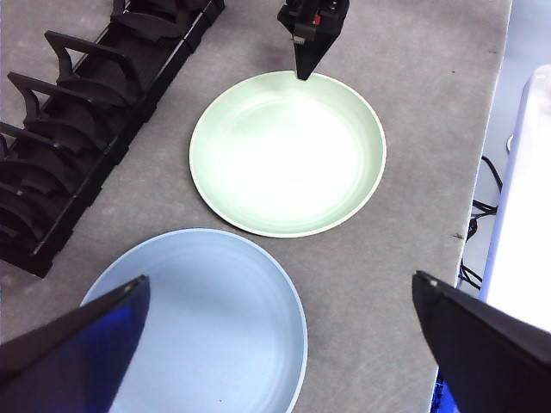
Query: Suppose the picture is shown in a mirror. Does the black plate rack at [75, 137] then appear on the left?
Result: no
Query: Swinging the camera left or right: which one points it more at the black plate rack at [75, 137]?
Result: left
